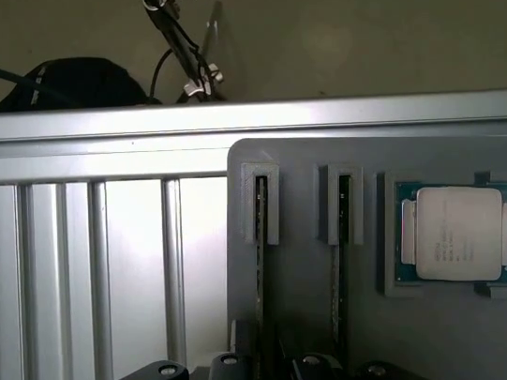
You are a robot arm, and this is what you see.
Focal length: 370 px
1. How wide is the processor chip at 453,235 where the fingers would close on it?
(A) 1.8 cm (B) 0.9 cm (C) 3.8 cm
C
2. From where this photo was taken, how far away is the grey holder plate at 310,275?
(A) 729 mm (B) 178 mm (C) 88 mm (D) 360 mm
B
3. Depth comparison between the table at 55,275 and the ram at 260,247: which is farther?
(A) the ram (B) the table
B
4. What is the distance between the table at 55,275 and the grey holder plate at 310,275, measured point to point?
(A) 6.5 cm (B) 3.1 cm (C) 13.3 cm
C
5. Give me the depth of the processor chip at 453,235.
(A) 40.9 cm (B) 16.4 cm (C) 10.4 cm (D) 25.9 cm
B
